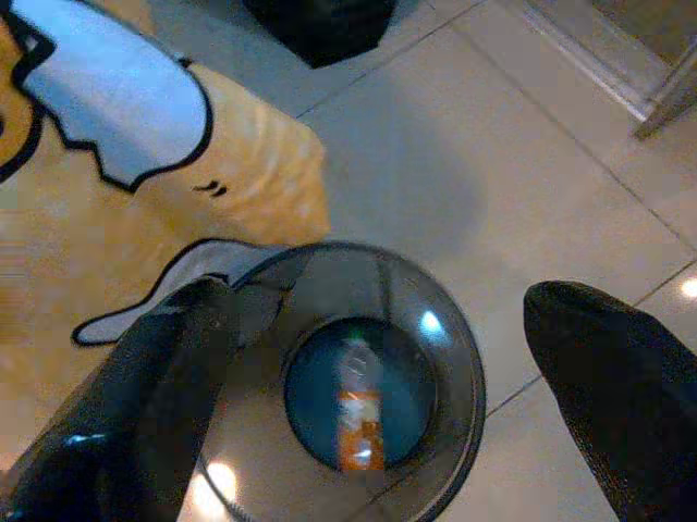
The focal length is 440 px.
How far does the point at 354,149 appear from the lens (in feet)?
2.48

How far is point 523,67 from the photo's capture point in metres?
0.77

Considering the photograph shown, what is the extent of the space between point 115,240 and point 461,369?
0.935 ft

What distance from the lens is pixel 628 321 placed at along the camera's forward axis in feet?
0.25

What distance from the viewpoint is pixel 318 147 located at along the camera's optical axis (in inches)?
12.13

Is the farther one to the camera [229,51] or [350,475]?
[229,51]

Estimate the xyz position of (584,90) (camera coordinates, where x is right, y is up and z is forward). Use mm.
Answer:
(392, 275, 733)

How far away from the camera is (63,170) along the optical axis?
215 mm

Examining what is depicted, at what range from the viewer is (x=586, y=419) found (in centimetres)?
8.1

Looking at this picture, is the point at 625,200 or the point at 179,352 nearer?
the point at 179,352

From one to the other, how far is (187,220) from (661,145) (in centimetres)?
73.1

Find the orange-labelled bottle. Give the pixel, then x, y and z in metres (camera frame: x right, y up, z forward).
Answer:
[357,418], at (0.011, -0.199, 0.540)

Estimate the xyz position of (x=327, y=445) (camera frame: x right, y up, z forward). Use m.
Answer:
(-0.026, -0.232, 0.540)

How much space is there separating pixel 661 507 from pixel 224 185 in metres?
0.25

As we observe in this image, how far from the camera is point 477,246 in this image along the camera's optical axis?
0.67 m

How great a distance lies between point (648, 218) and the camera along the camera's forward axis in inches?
25.74

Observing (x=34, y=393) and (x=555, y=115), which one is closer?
(x=34, y=393)

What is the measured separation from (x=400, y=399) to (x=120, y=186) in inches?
16.53
